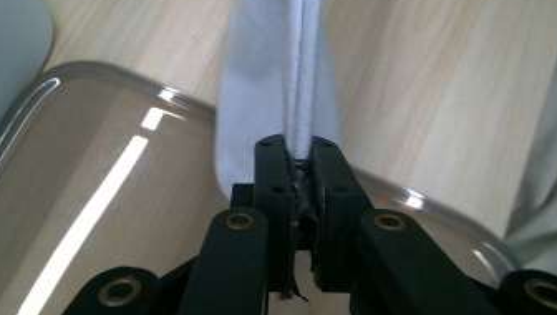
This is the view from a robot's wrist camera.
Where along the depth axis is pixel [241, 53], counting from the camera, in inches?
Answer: 6.7 in
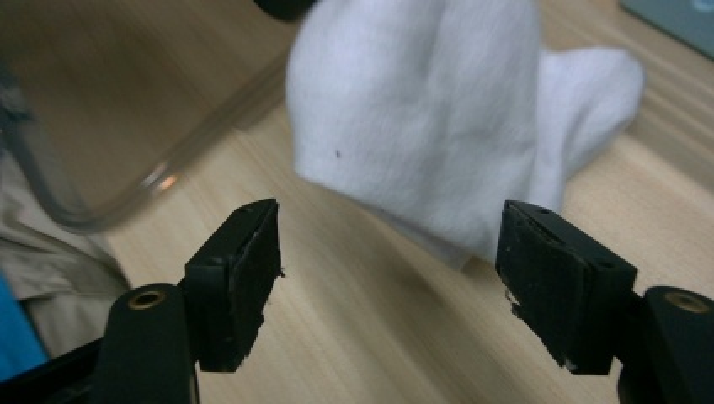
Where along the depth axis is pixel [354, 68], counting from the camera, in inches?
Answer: 3.6 in
